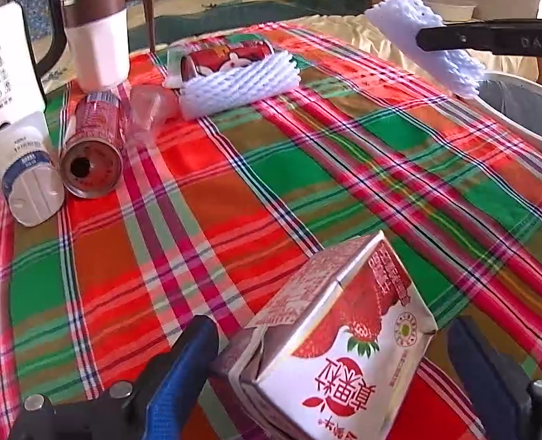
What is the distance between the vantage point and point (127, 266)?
0.18 meters

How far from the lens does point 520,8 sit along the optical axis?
846 millimetres

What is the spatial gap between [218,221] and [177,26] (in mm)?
968

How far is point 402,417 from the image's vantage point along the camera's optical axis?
4.48 inches

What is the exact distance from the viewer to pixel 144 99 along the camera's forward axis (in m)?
0.26

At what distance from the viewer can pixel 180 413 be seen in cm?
7.9

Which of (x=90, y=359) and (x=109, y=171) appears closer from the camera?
(x=90, y=359)

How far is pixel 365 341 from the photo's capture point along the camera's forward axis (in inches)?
3.71

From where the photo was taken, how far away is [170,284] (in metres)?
0.17

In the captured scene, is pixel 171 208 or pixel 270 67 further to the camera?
pixel 270 67

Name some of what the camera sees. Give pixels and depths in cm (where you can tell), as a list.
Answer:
- crumpled clear cup (151, 106)
- white bottle (28, 178)
- strawberry milk carton (333, 358): 8.6 cm
- white trash bin (531, 112): 40.8 cm
- plaid tablecloth (283, 183): 22.3 cm

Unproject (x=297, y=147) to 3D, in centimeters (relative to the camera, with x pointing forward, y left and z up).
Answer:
(25.3, -1.9, 5.5)

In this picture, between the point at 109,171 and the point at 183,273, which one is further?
the point at 109,171

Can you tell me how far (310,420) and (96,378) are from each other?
0.376ft

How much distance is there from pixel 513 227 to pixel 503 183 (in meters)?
0.05

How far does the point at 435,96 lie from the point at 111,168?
32.4 centimetres

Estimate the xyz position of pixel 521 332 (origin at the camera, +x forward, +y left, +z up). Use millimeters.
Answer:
(131, -125, -59)

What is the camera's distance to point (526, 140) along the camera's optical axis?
272mm
